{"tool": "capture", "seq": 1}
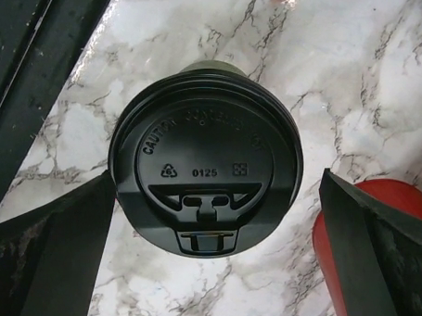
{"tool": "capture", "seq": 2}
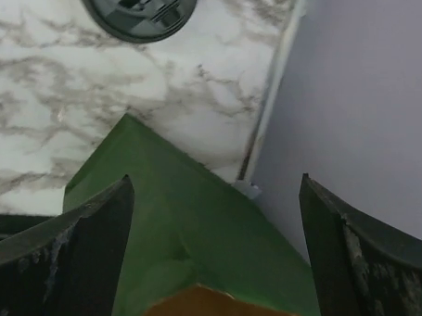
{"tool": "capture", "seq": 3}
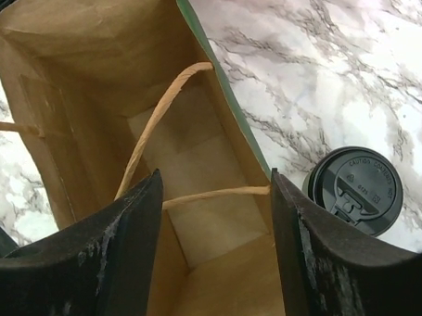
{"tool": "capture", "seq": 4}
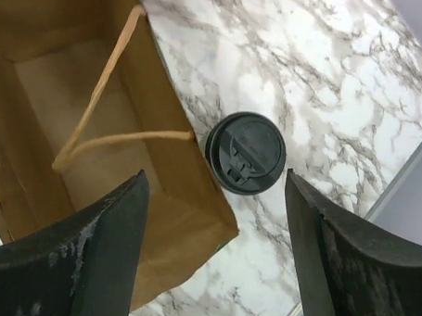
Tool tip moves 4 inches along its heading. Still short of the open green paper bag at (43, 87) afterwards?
Yes.
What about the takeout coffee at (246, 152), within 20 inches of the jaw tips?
Yes.
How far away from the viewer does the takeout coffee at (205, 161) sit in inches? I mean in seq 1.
6.1
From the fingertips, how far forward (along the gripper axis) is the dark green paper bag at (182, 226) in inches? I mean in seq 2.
0.9
